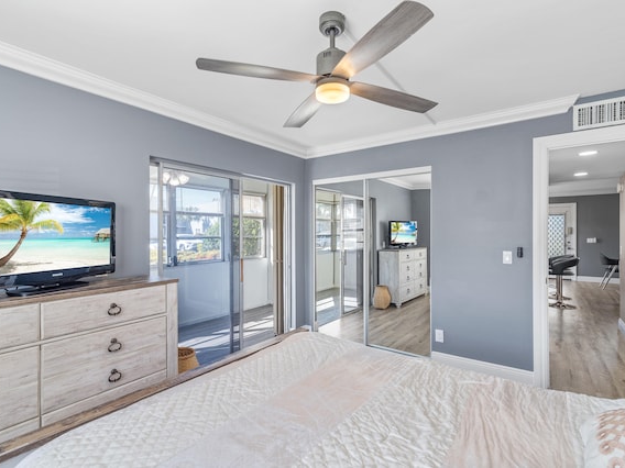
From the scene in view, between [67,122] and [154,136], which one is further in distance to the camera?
[154,136]

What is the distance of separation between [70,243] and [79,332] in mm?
614

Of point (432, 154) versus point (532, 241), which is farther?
point (432, 154)

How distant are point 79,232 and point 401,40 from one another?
2.30 m

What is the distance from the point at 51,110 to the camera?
2213 mm

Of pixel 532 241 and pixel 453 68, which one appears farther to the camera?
pixel 532 241

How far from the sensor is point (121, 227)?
257 cm

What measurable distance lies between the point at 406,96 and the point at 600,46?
132 cm

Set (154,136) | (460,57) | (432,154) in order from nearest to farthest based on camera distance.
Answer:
(460,57) → (154,136) → (432,154)

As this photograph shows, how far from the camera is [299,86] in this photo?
2.44m

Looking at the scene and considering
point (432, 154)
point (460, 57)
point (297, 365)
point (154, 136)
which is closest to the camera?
point (297, 365)

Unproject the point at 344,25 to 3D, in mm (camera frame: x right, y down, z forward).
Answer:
(178, -1128, 1682)

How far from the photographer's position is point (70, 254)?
2.12 meters

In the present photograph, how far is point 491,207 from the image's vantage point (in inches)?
119

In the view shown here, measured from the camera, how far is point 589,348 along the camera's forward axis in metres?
3.58

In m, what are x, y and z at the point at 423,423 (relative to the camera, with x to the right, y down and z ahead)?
(0.41, 0.70, 1.14)

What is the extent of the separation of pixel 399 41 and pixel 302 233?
323cm

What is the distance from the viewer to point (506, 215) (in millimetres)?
2930

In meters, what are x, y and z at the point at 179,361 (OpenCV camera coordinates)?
(-1.15, 1.12, 2.74)

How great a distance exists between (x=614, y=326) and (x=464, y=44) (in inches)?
192

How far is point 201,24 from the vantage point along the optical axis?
175 centimetres

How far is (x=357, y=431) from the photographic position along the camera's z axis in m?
1.09

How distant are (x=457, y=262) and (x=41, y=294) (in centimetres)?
336
